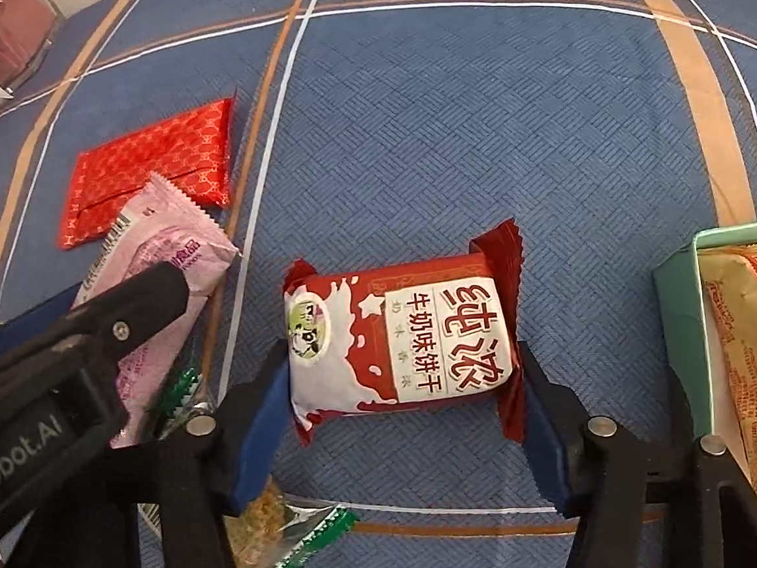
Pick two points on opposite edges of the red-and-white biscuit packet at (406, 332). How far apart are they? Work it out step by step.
Physical size ≈ 6.2 cm
Opposite edges: (284, 334), (515, 331)
Apparent size = sqrt((515 - 284)^2 + (334 - 331)^2) = 231 px
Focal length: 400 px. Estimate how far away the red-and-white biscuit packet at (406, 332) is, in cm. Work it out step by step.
Distance from the camera = focal length * physical size / apparent size = 400 * 6.2 / 231 = 10.7 cm
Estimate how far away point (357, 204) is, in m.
0.15
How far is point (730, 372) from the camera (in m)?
0.10
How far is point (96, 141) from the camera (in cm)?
18.8
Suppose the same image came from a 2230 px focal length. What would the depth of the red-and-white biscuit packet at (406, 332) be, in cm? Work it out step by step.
Distance from the camera = focal length * physical size / apparent size = 2230 * 6.2 / 231 = 59.9 cm
